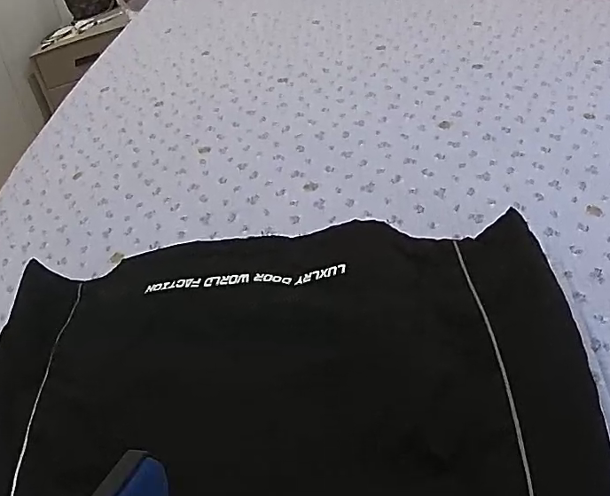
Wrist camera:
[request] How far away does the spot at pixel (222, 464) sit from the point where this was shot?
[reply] About 0.37m
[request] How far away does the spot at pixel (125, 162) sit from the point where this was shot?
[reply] About 0.82m
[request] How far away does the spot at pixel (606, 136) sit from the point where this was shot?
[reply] About 0.69m
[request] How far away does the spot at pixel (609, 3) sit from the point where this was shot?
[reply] About 1.10m
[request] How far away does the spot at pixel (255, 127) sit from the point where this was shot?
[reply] About 0.83m
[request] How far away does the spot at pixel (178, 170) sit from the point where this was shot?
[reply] About 0.78m
